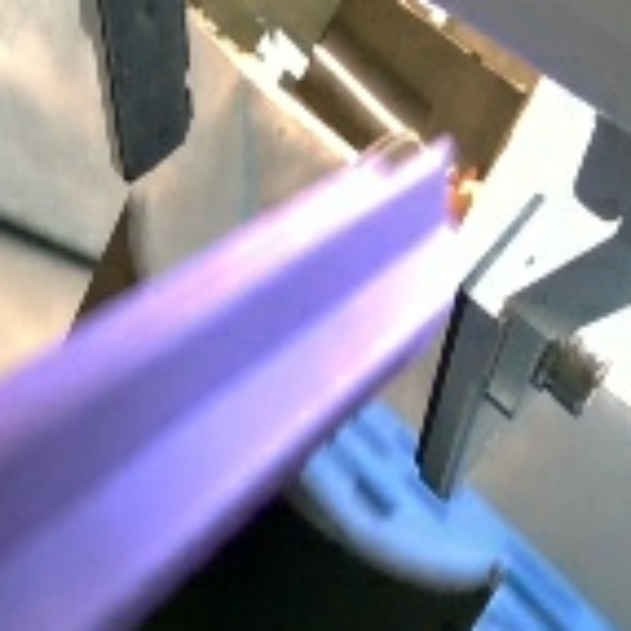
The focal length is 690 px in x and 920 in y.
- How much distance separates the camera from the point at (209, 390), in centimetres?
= 12.8
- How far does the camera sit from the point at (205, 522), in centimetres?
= 11.6
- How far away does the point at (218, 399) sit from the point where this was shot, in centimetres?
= 13.0
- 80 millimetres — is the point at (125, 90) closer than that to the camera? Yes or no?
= No
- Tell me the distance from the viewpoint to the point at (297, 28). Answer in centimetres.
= 327.4
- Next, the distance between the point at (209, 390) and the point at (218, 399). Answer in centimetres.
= 0.3
